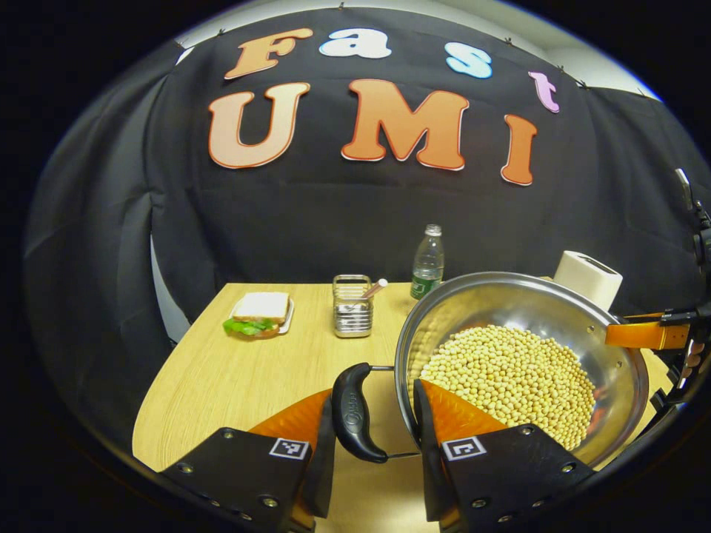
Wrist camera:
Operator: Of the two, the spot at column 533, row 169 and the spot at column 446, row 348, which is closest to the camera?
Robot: spot at column 446, row 348
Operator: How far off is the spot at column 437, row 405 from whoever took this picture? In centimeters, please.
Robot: 10.0
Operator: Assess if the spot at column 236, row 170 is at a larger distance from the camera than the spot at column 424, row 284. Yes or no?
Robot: Yes
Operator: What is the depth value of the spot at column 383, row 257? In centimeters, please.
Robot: 74.7
